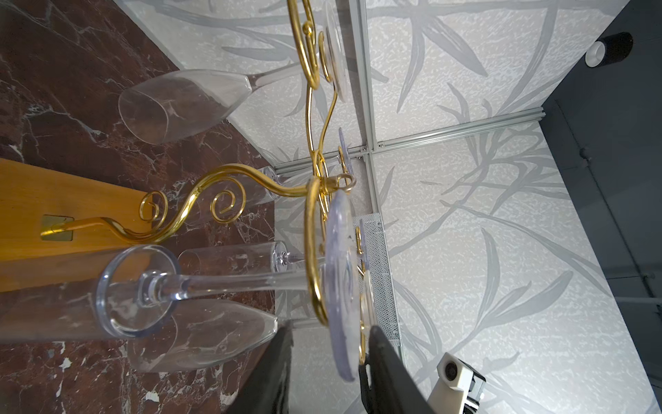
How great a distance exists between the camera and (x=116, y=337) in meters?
0.11

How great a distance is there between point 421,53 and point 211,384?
815 millimetres

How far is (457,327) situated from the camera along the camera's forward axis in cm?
67.9

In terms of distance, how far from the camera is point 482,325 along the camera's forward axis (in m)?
0.67

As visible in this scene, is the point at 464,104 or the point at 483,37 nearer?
the point at 483,37

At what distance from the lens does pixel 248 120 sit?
70.8 cm

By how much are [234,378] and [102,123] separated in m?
0.52

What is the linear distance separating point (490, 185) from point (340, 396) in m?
0.79

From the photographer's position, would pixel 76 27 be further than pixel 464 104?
No

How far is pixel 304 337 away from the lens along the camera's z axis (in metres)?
0.77

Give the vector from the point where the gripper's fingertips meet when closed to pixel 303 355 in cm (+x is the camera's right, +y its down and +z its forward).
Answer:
(-8.5, 40.3, 65.9)

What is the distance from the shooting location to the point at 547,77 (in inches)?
25.91

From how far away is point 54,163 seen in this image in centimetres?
27.3

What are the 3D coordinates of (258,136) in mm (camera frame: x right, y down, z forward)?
(-241, -219, 779)

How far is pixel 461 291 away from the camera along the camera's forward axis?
27.65 inches

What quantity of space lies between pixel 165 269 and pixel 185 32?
52.8 centimetres

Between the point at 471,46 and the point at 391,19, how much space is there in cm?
22.1

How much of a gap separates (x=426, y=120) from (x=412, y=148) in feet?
0.36

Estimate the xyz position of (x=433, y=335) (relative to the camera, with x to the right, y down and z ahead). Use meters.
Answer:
(0.307, 0.358, 0.686)

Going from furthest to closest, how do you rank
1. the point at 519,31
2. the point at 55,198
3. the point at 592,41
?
the point at 592,41, the point at 519,31, the point at 55,198

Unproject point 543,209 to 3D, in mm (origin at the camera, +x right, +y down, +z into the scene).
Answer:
(657, 9, 711)

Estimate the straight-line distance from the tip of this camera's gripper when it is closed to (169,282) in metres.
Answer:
0.10

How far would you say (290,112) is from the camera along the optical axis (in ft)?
2.30

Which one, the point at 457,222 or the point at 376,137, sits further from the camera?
the point at 376,137

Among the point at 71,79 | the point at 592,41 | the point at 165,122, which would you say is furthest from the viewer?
the point at 592,41

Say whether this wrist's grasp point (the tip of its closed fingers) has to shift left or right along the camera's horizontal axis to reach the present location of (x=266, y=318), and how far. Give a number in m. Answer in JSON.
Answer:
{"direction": "left", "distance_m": 0.054}

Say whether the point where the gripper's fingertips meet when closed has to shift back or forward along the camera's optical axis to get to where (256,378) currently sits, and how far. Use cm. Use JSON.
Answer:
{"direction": "back", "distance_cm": 2.6}
